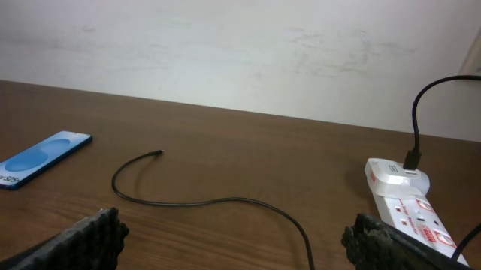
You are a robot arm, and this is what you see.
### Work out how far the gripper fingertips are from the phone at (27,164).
About 44.6 centimeters.

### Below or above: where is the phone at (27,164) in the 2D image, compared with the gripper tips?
Above.

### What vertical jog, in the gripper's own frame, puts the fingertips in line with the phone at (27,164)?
13.4 centimeters down.

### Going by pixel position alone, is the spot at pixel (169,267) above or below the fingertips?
Below.

